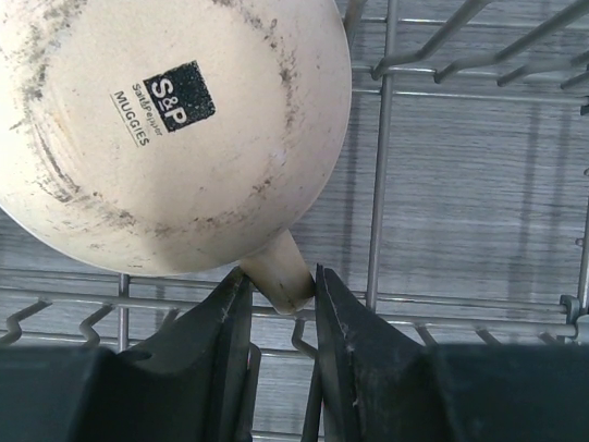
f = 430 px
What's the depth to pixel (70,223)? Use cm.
Around 9.3 centimeters.
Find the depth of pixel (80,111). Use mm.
Around 84 millimeters.
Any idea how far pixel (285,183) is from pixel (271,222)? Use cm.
Around 1.1 centimeters.
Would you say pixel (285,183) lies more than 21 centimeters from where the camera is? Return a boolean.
False
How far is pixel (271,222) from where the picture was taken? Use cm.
Around 10.6 centimeters.
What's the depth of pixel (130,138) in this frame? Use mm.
Around 87 millimeters.
